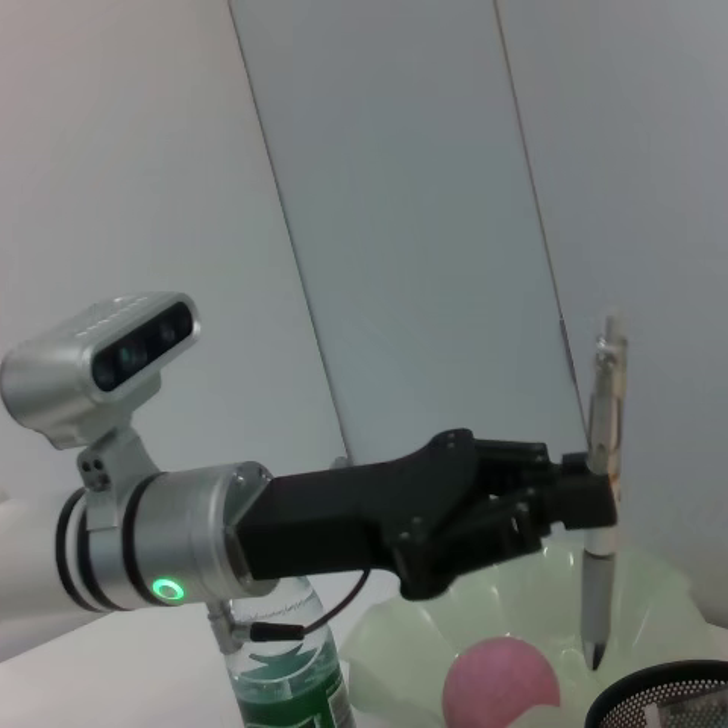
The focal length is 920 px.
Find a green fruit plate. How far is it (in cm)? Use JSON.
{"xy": [660, 608], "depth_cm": 56.4}
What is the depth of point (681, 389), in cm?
56.6
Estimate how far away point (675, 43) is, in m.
0.494
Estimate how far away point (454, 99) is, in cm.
67.0
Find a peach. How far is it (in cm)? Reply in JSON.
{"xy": [501, 681], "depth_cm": 50.6}
